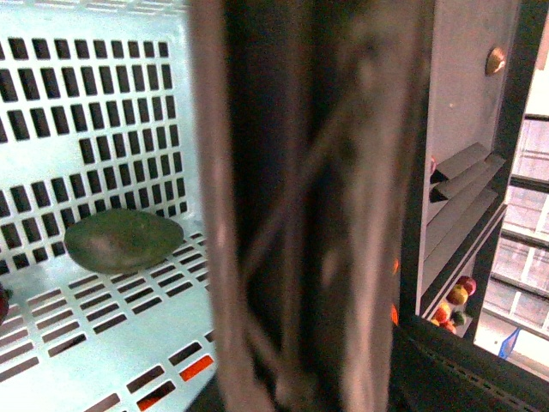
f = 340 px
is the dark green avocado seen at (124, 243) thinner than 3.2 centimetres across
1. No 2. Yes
1
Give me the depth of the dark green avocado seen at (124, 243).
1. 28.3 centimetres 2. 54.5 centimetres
1
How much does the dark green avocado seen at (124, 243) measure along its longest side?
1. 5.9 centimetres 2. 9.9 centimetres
2
